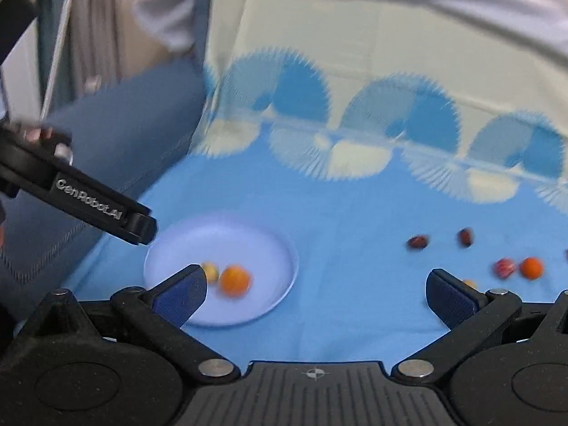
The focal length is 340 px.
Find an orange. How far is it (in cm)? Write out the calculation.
Pixel: (235, 282)
Opposite edges: (220, 274), (248, 288)
Size in pixels = √((248 − 220)² + (288 − 274)²) = 31 px
Physical size ≈ 3.7 cm
Distance from the camera = focal length × physical size ÷ size in pixels = 340 × 3.7 ÷ 31 = 40.6 cm
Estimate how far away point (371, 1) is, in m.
0.65
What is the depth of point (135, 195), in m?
0.53
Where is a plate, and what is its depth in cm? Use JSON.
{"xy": [222, 239], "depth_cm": 47.2}
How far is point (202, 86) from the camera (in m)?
0.73
